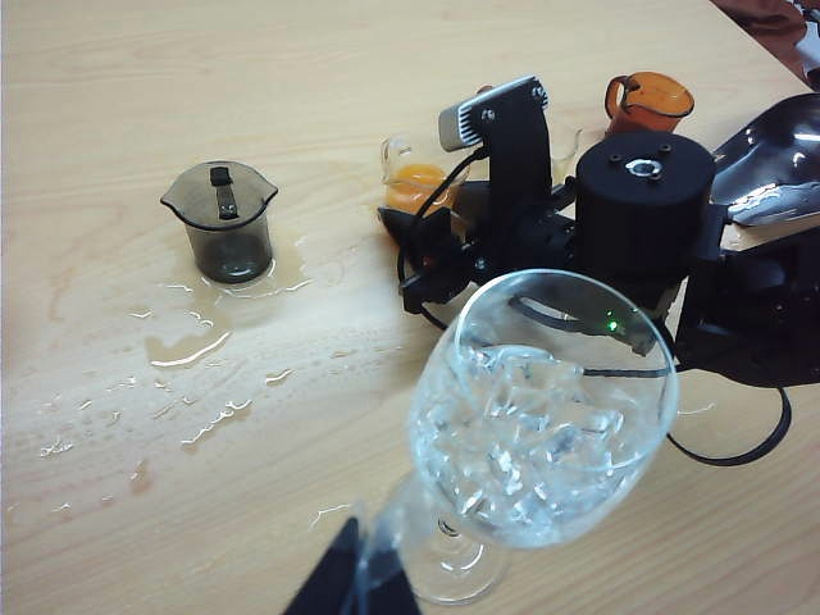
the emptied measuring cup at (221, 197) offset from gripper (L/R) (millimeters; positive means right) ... -127
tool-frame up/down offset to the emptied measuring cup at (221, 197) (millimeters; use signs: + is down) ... 44
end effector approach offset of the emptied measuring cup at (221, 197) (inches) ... 12
